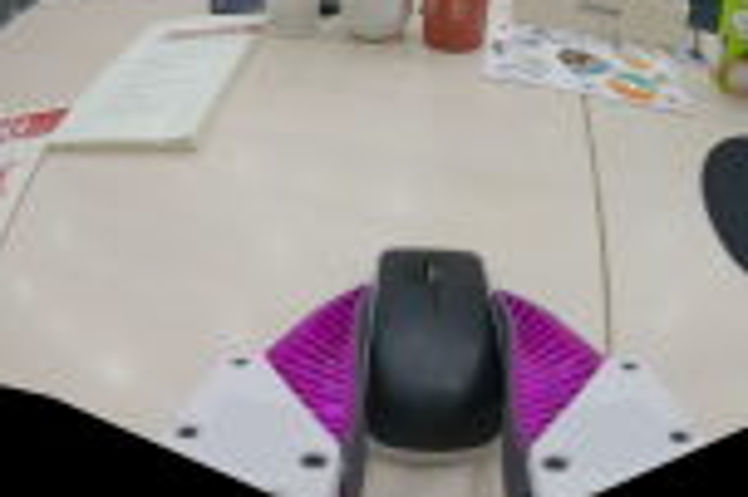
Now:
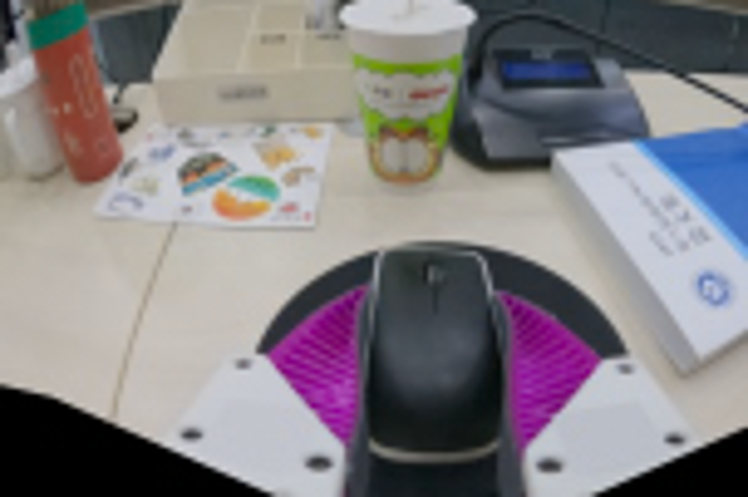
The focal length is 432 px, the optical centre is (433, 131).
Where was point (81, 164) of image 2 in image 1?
[455, 31]
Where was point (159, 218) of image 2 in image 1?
[566, 88]
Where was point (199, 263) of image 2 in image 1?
[624, 125]
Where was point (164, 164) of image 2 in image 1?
[538, 50]
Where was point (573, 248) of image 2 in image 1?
out of view
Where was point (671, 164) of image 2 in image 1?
out of view
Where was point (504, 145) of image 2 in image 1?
out of view
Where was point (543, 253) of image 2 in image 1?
out of view
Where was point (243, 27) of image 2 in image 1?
out of view
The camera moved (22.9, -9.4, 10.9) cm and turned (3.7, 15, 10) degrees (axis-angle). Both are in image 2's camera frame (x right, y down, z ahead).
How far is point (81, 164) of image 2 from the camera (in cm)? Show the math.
Match in image 1: (455, 31)
Lens distortion: too large to triangulate
Depth by eye: about 29.6 cm
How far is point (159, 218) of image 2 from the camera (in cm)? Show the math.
Match in image 1: (566, 88)
Lens distortion: too large to triangulate
Depth by eye: about 28.6 cm
